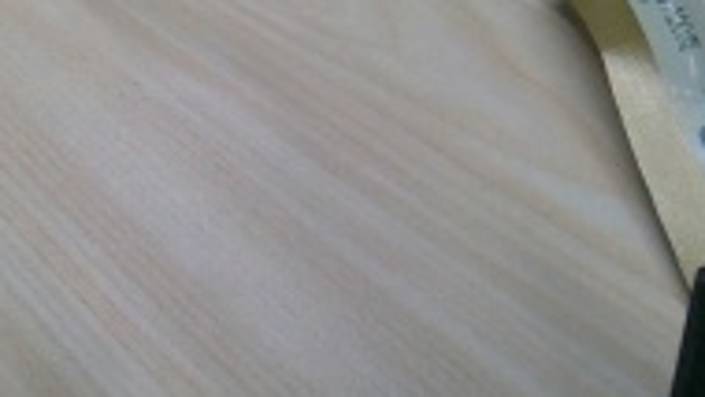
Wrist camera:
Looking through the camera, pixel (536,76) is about 0.180 meters away.
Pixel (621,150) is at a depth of 0.171 meters.
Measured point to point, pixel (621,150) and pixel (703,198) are 0.019 meters apart.
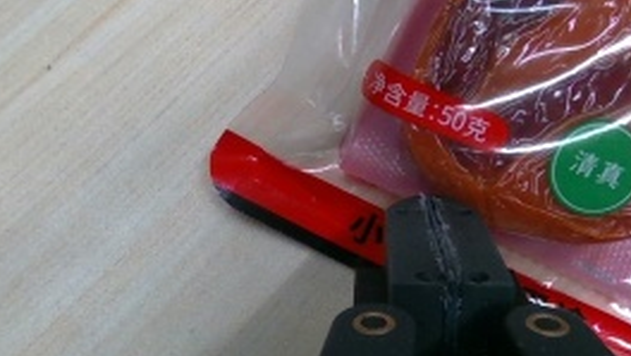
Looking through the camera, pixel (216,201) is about 0.119 meters away.
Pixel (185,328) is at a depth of 0.111 meters.
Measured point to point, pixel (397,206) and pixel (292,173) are 0.030 meters apart.
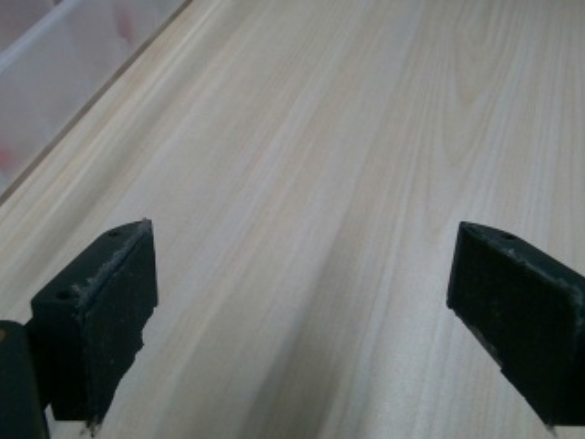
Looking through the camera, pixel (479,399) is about 0.140 meters away.
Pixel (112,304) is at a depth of 0.069 meters.
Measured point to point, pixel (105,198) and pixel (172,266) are 0.039 meters apart.
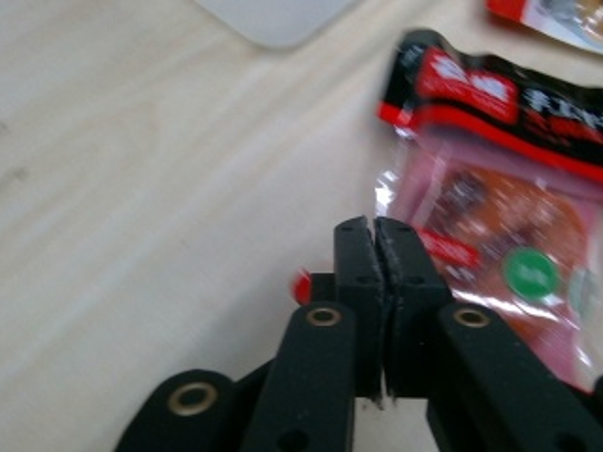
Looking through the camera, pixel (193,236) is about 0.162 meters away.
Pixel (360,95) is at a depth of 0.185 meters.
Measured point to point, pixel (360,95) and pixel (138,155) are 0.101 meters apart.
